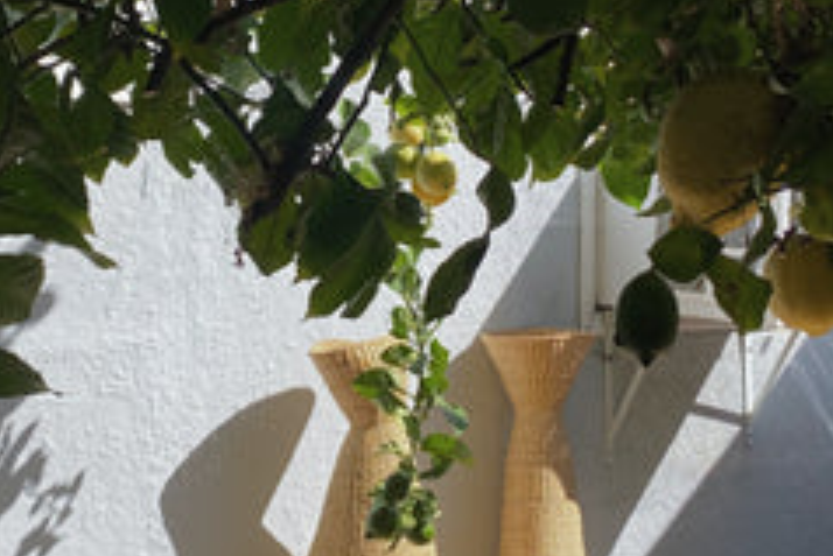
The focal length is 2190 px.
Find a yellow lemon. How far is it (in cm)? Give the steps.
Position in the image: (719, 148)
Edge pixels: (694, 222), (740, 71)
Apparent size = sqrt((740 - 694)^2 + (222 - 71)^2) = 158 px
True size: about 9.1 cm
Distance from the camera = focal length * true size / apparent size = 2190 * 9.1 / 158 = 126.1 cm
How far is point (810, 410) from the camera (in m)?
4.740
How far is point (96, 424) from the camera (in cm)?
329.8
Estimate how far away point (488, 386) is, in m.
3.898
